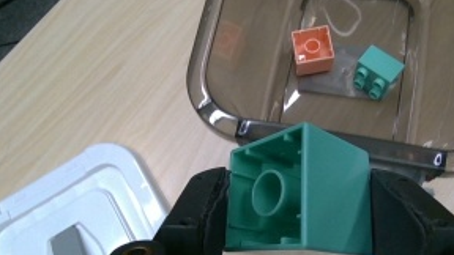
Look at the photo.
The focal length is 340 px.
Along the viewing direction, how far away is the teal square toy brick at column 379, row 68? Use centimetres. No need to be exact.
About 27cm.
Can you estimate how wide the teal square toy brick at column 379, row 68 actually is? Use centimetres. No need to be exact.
Best guess: 3cm.
